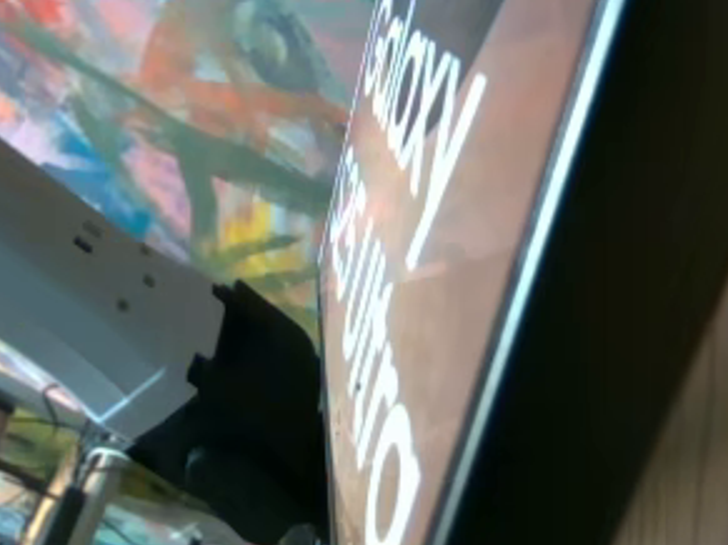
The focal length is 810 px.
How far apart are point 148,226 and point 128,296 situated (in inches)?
40.00

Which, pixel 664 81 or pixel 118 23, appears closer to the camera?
pixel 664 81

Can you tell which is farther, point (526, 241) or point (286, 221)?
point (286, 221)

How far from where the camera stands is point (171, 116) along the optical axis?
1.078 meters

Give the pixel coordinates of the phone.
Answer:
(531,193)

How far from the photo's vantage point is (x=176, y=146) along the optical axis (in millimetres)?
1122

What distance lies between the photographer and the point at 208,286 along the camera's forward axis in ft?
1.128

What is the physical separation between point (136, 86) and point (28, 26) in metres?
0.147

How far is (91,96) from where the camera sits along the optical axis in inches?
42.49

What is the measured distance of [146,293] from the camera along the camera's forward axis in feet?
1.048

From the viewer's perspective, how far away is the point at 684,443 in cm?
30.8

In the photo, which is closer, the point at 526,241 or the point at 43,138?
the point at 526,241

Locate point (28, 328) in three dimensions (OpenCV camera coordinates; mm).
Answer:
(-124, 21, 296)

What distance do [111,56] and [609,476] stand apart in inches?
42.05

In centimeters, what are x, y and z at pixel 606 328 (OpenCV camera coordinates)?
(1.1, 0.2, 3.6)

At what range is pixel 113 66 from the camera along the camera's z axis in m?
1.029

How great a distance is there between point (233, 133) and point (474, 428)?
42.23 inches

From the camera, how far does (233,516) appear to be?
343 mm
